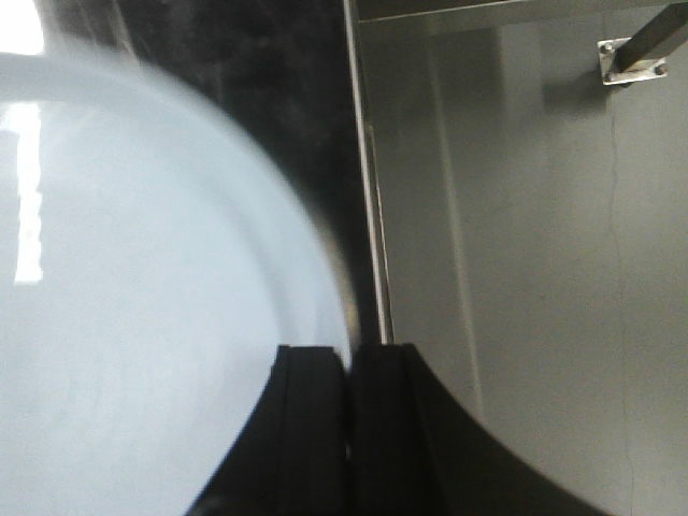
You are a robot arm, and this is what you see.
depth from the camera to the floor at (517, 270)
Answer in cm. 92.6 cm
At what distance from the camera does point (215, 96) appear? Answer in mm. 146 mm
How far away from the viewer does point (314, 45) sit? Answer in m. 0.144 m
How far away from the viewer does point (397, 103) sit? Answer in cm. 96.2 cm
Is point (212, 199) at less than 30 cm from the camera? yes
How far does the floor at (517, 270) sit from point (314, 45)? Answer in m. 0.846 m
